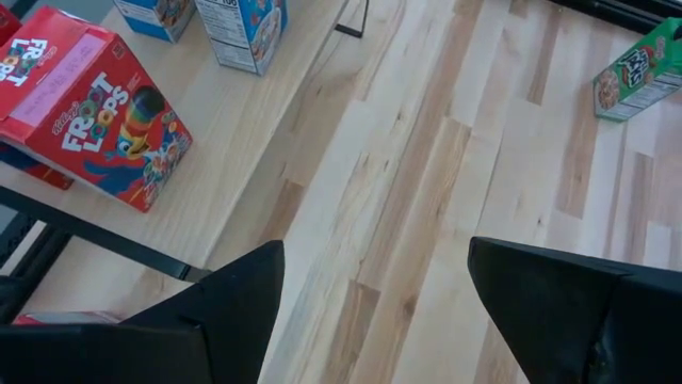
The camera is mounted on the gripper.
Find the depth of pixel (500, 149).
=> approx. 48.4cm
Need to know if pixel (294, 73) is further from the camera than pixel (618, 309). (yes/no)
=> yes
What's the z-distance of pixel (404, 350) from the camera?
=> approx. 39.0cm
Camera-to-pixel (504, 94) range?
=> approx. 51.5cm
What depth would a depth sensor at the camera report for pixel (605, 77)?
=> approx. 50.9cm
Compute the depth of pixel (382, 246) in camera coordinates.
=> approx. 42.6cm
How far would I have to move to get from pixel (605, 77) to pixel (404, 350) in a straight line?
=> approx. 49.2cm
